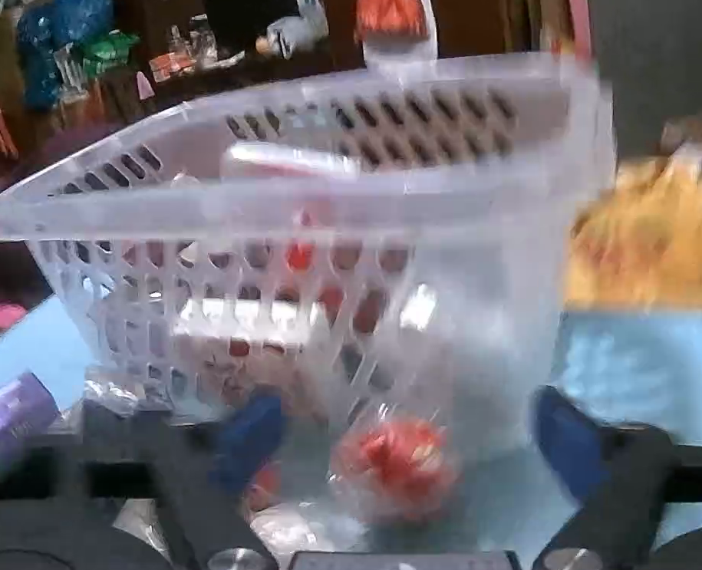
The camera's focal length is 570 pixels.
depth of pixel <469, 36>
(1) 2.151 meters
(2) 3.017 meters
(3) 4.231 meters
(1)
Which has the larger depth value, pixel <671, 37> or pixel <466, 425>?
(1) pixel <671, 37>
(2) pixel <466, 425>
(1)
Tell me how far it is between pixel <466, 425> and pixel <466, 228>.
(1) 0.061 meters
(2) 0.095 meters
(2)
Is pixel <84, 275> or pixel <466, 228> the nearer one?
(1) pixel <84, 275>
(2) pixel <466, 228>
(2)
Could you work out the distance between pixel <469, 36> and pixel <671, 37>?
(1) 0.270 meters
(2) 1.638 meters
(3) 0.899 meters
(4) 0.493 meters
(3)
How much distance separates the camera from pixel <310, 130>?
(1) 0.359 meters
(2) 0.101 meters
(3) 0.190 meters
(1)
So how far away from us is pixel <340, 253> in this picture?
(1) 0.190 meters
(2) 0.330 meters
(1)
